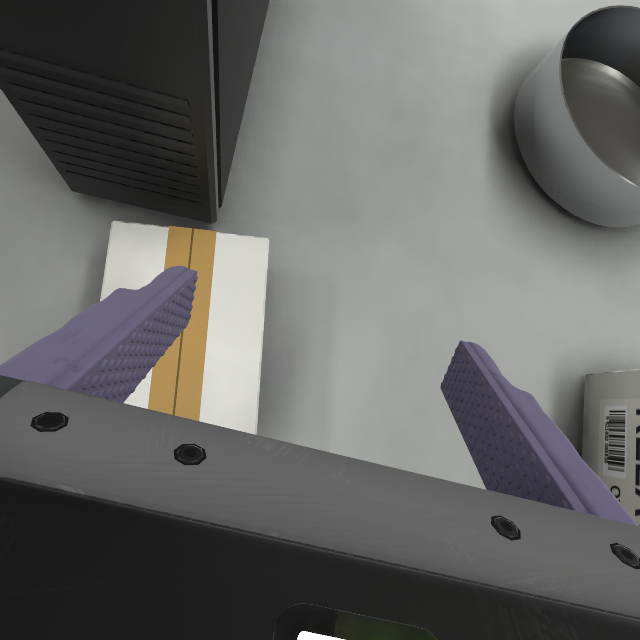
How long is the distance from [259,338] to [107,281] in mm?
89

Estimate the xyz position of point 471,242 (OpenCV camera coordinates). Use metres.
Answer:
(0.122, -0.062, 0.356)

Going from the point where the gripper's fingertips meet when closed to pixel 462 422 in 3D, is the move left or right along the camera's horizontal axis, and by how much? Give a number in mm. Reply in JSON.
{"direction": "right", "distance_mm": 50}

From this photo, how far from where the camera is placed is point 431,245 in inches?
13.70

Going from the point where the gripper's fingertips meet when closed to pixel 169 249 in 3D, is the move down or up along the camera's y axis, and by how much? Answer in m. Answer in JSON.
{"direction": "up", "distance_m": 0.045}

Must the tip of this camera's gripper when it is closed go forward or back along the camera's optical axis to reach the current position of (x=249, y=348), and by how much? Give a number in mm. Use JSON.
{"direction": "forward", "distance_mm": 67}

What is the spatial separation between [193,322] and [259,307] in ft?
0.125

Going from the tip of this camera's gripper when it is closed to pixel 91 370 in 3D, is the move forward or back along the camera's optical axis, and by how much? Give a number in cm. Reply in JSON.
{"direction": "back", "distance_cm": 8.7}

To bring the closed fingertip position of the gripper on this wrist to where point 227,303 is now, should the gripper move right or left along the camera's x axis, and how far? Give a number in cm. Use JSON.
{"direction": "left", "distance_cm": 5.5}

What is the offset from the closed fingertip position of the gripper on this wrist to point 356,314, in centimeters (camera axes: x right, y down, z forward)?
(2.5, -0.9, 13.8)

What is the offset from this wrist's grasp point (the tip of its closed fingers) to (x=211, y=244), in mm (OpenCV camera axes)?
(-66, -49, 75)

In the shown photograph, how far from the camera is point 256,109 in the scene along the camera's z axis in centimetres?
34.0

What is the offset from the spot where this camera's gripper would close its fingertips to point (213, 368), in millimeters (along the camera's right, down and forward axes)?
(-61, 22, 61)

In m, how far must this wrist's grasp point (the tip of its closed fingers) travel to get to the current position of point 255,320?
0.081

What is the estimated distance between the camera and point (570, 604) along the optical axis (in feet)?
0.199

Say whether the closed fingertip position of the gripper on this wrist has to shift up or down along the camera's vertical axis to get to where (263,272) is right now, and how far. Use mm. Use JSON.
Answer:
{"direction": "up", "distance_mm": 33}

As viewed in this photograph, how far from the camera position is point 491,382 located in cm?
15.2

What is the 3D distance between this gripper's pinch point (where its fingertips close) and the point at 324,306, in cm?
13.5

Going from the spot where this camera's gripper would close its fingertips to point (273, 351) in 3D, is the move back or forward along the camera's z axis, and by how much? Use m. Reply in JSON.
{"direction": "forward", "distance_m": 0.120}

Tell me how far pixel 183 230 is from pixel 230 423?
0.375 ft
